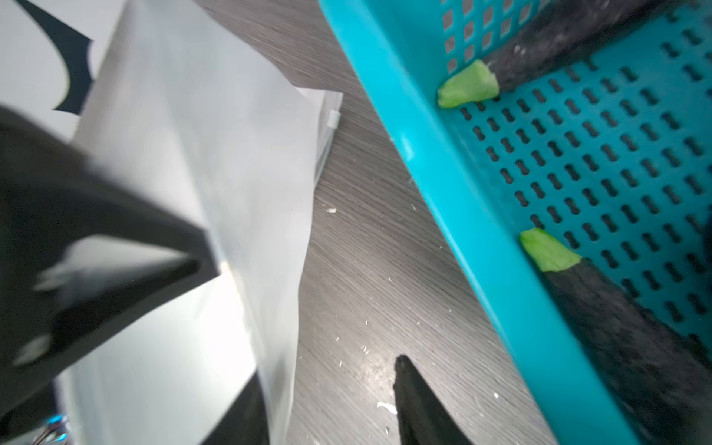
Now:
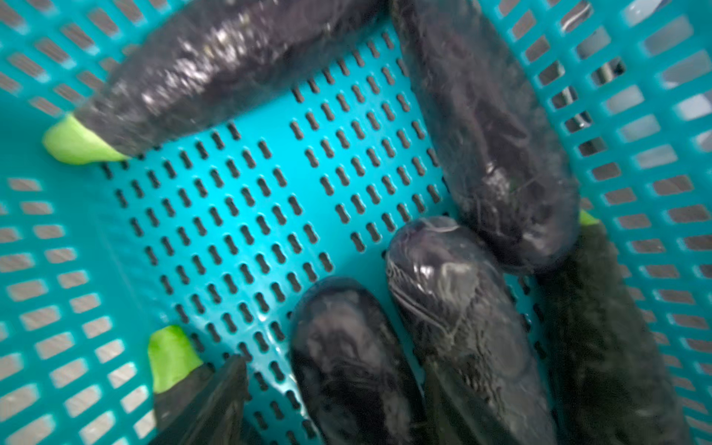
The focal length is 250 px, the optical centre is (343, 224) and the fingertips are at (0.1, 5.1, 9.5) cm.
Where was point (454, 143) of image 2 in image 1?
out of view
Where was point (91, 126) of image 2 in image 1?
[497, 69]
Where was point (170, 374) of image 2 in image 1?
[560, 259]
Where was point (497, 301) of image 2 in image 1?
out of view
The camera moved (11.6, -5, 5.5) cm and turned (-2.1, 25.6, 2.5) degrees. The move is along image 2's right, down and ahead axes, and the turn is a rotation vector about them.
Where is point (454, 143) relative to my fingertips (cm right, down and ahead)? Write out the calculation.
Same point in image 1: out of view, so can't triangulate
Depth ≈ 9.5 cm
Right of the camera ≈ 4.3 cm
Down from the camera ≈ -2.9 cm
From the fingertips = (right, down, depth) − fingertips = (4.3, -2.9, 9.5) − (0.1, 5.1, 9.5) = (4.2, -8.0, 0.0) cm
Would closing now pinch that exact spot? no
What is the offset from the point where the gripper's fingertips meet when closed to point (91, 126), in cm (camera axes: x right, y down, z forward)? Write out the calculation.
Same point in image 1: (497, 69)
Lens distortion: small
With the camera's turn undone = (497, 69) rotated by (2.1, -25.6, -2.5) degrees = (365, 76)
Shift in x = 365 − 91 = 274 px
Pixels from centre = 365 − 343 = 22 px
Depth = (focal length × move right − pixels from centre × move ahead) / shift = (250 × 11.6 − 22 × 5.5) / 274 = (2900 − 121) / 274 = 2779 / 274 = 10.1 cm
Right of the camera ≈ -10.2 cm
Down from the camera ≈ -3.7 cm
From the fingertips = (right, down, depth) − fingertips = (-10.2, -3.7, 10.1) − (0.1, 5.1, 9.5) = (-10.3, -8.8, 0.6) cm
Would closing now pinch that exact spot? no
